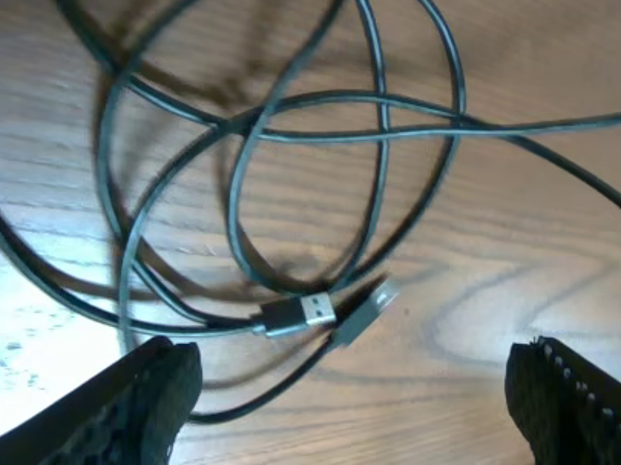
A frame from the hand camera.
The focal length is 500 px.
What is the depth gap between the gripper fingertips and the black USB plug located at (292, 313), along the approach direction only? Report lengths in millimetres.
102 mm
Should you shift left or right to be lined up with the black USB plug located at (292, 313)?
Left
